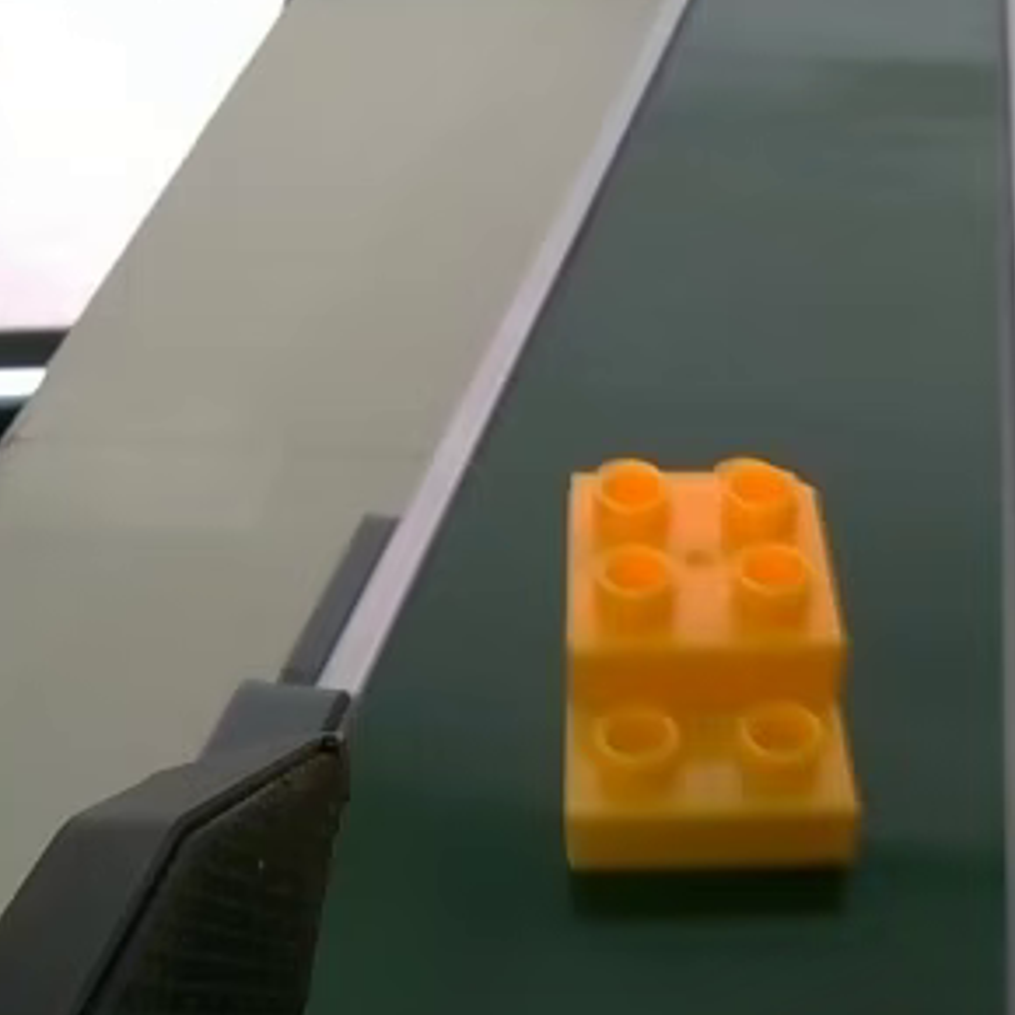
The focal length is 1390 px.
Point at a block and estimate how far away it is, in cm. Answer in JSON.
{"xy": [705, 747], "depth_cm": 15.2}
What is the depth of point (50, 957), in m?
0.066
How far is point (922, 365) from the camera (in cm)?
22.7
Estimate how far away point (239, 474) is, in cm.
32.3
